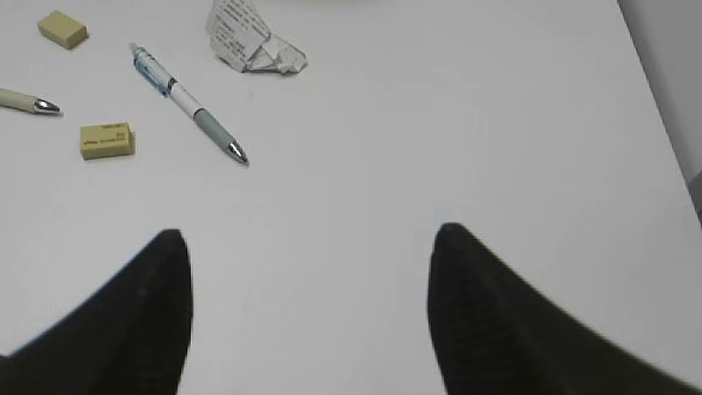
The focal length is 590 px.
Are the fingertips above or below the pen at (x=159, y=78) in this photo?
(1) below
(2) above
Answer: 1
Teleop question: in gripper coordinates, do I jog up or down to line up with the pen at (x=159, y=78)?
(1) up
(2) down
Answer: 2
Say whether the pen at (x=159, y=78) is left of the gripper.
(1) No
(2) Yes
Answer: 2
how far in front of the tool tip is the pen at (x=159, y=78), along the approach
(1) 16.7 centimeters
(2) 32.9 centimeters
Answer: 2
